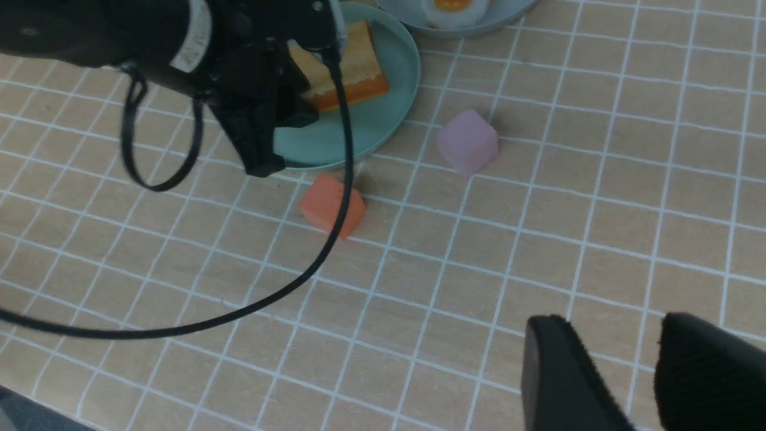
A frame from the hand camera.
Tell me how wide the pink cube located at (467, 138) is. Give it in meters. 0.045 meters.
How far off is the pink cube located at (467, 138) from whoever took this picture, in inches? 16.6 inches.
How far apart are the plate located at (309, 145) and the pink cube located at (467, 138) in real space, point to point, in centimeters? 14.7 centimeters.
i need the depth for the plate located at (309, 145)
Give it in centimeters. 48.6 centimeters.
